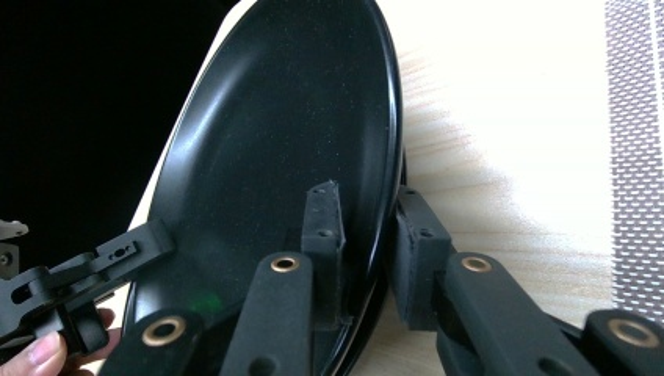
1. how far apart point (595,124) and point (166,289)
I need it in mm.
That's roughly 234mm.
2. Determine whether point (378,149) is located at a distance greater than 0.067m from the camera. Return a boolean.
true
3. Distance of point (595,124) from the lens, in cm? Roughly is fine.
I'd estimate 12cm.
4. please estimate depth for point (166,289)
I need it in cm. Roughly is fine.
The depth is 21cm.
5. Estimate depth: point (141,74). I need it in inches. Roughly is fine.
32in or so.
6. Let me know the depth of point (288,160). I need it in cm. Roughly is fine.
Approximately 18cm.
